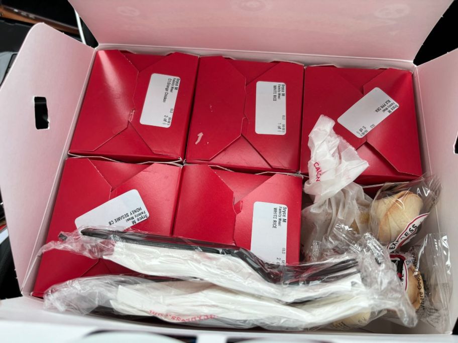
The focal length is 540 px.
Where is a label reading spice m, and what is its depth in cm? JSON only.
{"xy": [116, 212], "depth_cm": 43.6}
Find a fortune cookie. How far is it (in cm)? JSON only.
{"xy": [395, 214], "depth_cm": 41.9}
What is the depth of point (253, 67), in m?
0.49
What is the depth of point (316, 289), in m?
0.35
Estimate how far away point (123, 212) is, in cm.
43.5
